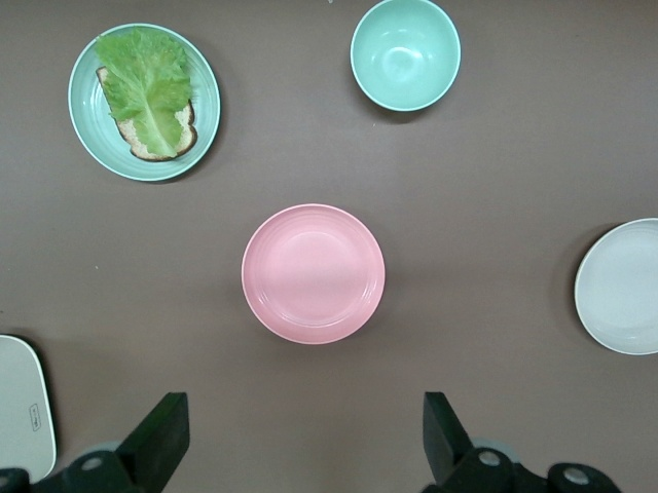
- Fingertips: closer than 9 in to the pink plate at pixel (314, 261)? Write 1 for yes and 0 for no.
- 0
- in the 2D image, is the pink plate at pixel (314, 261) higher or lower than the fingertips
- higher
